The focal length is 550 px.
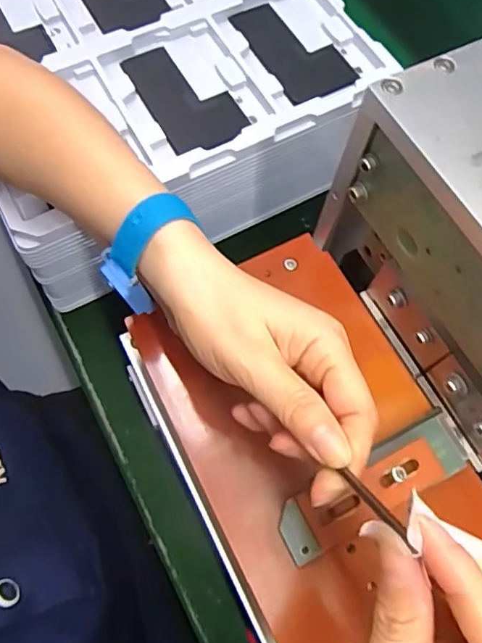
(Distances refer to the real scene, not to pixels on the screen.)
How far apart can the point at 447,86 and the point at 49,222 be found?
248mm

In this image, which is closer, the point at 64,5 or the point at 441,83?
the point at 441,83

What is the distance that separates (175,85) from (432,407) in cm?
29.7

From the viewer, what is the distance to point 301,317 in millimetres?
241

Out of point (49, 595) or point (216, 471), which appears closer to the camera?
point (49, 595)

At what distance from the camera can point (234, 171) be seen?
40.1 centimetres

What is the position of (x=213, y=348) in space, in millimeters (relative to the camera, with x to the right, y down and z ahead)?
(-12, 11, 240)

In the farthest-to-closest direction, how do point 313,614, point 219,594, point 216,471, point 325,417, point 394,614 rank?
point 219,594
point 216,471
point 313,614
point 325,417
point 394,614

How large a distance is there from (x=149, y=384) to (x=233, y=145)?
0.179m

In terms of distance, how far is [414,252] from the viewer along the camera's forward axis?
10.91 inches

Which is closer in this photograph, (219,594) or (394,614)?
(394,614)

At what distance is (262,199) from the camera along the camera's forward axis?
460 mm

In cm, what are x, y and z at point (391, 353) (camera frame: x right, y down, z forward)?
(9.1, 1.8, 34.1)

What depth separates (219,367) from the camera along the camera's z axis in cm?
24.4

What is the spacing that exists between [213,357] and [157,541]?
0.700ft

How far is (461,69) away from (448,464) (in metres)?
0.204

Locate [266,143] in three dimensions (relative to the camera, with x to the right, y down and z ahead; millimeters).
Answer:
(18, -131, 394)

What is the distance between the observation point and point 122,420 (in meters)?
0.428

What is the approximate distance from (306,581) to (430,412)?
4.53 inches

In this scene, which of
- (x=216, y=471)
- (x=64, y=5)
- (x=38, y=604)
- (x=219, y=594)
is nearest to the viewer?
(x=38, y=604)

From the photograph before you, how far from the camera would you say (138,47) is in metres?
0.419

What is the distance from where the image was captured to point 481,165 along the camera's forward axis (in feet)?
0.758

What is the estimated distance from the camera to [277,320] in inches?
9.44
